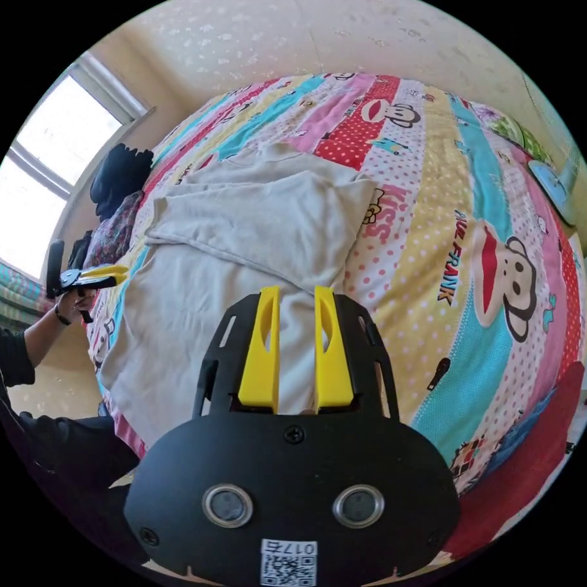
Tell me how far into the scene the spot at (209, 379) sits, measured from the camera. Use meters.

0.066 m

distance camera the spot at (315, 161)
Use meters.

0.252 m

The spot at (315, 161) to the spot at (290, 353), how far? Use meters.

0.297 m

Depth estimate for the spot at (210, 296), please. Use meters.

0.259 m

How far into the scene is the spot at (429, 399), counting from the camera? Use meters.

0.151 m

